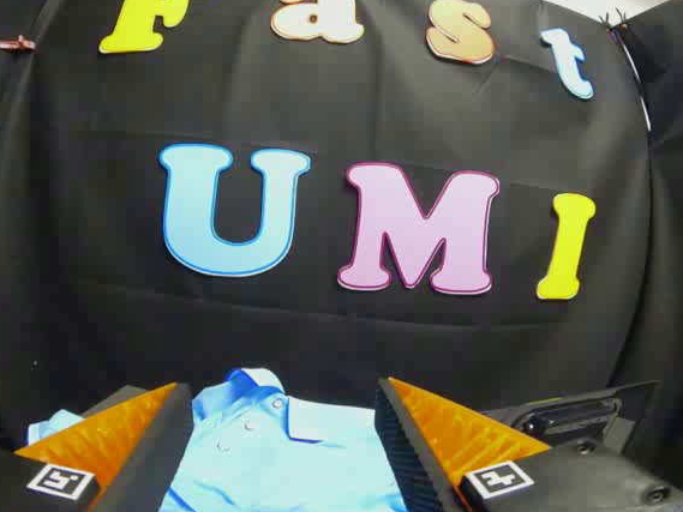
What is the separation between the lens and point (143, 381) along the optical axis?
0.811m

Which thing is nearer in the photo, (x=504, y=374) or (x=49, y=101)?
(x=49, y=101)

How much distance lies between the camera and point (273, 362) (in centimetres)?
84.4

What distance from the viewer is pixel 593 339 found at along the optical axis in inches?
37.19

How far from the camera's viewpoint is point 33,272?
737 millimetres

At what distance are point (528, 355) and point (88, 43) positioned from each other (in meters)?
1.489

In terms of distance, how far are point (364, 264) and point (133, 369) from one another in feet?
2.053

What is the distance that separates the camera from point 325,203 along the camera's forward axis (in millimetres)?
834

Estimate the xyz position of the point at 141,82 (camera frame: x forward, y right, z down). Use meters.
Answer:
(0.723, -0.460, -0.460)

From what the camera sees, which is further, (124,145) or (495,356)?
(495,356)

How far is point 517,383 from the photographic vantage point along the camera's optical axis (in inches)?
36.18

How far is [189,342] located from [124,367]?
0.657ft

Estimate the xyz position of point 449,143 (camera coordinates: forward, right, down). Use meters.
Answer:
(0.854, 0.262, -0.297)

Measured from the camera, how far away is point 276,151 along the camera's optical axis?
807 mm

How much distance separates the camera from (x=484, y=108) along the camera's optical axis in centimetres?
85.3

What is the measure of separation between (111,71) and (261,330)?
0.799 meters

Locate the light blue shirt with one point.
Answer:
(280, 483)
